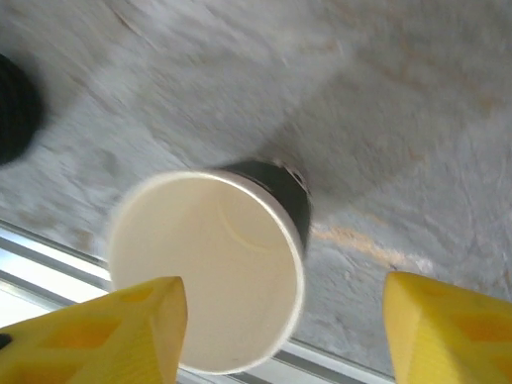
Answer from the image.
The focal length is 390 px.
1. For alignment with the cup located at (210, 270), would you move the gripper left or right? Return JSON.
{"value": "left"}
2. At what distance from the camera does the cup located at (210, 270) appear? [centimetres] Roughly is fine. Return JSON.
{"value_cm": 22}
